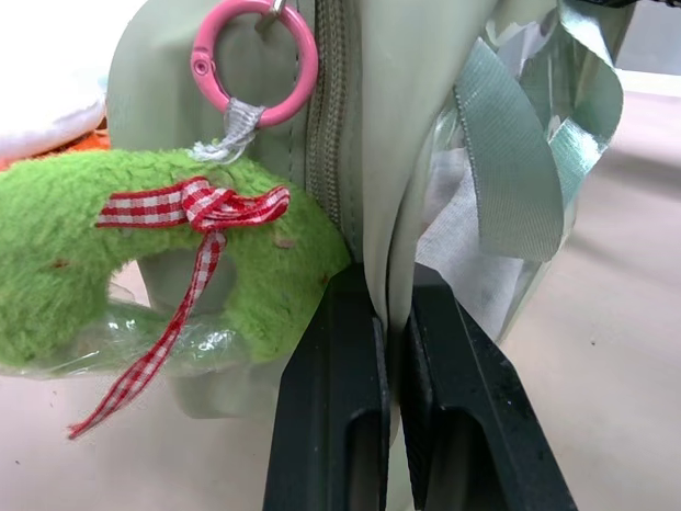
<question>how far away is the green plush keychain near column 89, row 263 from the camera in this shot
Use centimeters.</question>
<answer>8.6</answer>
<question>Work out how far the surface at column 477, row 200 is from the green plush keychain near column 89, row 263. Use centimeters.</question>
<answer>9.6</answer>
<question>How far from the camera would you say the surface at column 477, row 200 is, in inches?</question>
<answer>4.7</answer>
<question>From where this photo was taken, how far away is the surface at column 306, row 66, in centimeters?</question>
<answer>8.5</answer>
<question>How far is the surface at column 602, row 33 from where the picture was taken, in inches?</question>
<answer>7.8</answer>
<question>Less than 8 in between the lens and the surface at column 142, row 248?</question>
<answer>Yes.</answer>
